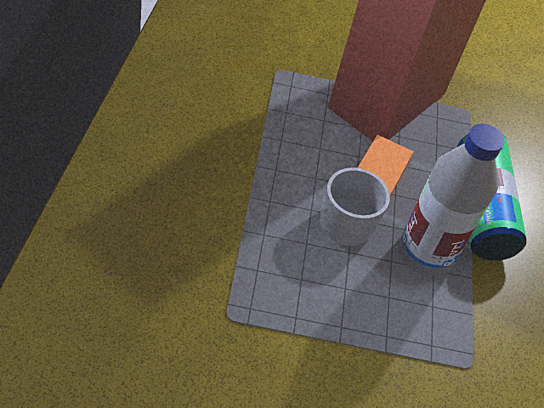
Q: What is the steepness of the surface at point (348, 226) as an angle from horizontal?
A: 87 deg
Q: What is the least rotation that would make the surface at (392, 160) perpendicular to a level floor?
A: 90 deg
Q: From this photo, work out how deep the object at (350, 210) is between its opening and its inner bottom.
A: 4.2 centimeters
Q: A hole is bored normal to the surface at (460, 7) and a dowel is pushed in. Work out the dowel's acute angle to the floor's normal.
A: 90 deg
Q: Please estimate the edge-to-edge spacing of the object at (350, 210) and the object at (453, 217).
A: 2.4 centimeters
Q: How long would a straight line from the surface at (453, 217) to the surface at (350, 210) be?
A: 12.7 centimeters
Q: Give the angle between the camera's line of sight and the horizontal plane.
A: 51 deg
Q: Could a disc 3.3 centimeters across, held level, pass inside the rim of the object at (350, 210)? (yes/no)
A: Yes
